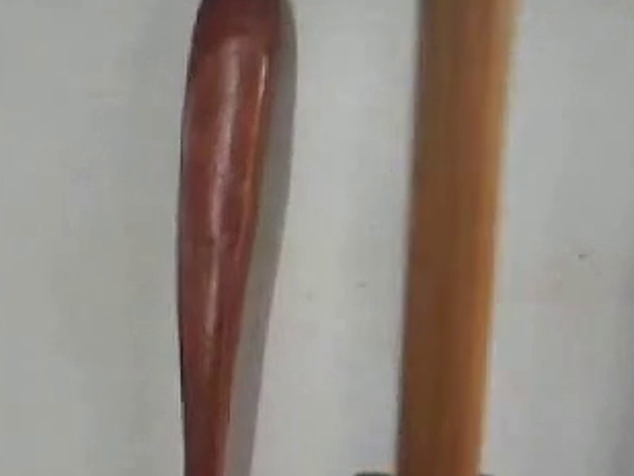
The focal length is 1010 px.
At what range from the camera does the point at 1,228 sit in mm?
206

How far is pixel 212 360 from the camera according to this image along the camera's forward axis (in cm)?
18.5

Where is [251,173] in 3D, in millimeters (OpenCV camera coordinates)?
(-11, -11, 177)

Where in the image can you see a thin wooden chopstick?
[454, 212]

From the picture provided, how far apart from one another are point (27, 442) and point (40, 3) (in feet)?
0.288

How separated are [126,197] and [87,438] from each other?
51mm

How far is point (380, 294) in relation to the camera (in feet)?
0.600

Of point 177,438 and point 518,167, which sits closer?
point 518,167

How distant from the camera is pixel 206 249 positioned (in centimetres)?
18.0

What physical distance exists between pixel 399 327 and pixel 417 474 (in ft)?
0.327

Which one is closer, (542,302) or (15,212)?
(542,302)

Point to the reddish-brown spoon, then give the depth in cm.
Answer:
(220,294), 18.2 cm

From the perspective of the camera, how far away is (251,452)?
197 millimetres

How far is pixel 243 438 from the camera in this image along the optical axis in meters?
0.197

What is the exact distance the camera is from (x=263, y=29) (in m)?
0.174

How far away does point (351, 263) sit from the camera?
0.184m

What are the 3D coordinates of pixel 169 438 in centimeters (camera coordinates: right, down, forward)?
(-2.9, 4.0, 20.2)

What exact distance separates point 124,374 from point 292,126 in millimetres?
61
